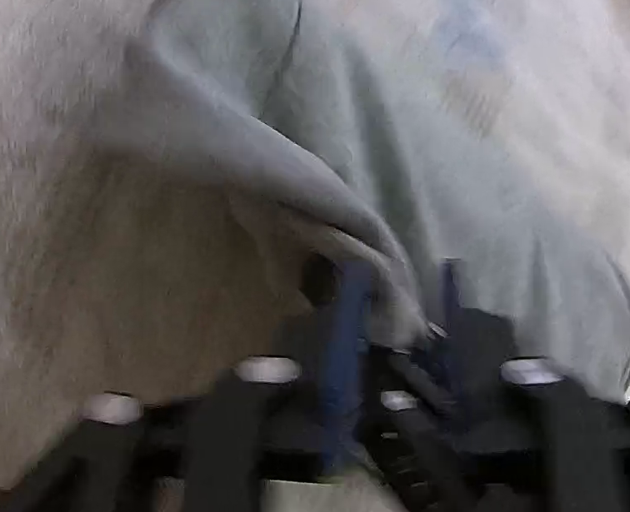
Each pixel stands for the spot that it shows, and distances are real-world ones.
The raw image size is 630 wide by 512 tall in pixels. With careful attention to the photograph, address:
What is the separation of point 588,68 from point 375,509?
0.465 meters

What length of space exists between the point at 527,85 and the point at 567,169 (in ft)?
0.291

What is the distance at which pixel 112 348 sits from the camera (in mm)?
245

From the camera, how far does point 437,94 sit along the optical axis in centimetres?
34.6

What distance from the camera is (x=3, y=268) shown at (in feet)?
0.724

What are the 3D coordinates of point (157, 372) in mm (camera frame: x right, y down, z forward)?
(-83, 63, 256)

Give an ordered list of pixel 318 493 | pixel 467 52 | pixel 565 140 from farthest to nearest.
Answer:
pixel 565 140 → pixel 467 52 → pixel 318 493

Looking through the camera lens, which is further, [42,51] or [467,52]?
[467,52]

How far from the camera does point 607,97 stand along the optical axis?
1.549 feet

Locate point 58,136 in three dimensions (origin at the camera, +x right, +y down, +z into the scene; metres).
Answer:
(-0.133, -0.053, 0.233)

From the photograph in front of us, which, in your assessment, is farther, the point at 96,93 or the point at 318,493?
the point at 318,493

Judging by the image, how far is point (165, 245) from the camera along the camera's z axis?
0.849 ft

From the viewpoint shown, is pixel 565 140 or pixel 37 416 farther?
pixel 565 140

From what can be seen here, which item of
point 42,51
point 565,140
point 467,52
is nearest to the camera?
point 42,51

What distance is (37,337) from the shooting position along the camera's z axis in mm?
227

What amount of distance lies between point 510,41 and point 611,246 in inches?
9.27

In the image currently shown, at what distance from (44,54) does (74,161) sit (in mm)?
59

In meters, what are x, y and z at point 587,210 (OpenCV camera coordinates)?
(0.258, -0.036, 0.437)

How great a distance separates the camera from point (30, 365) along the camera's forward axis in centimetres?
22.5

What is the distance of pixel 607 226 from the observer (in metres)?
0.455

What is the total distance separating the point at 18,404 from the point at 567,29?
554 mm

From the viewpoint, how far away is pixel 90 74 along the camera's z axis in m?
0.239

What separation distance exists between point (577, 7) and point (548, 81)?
135mm
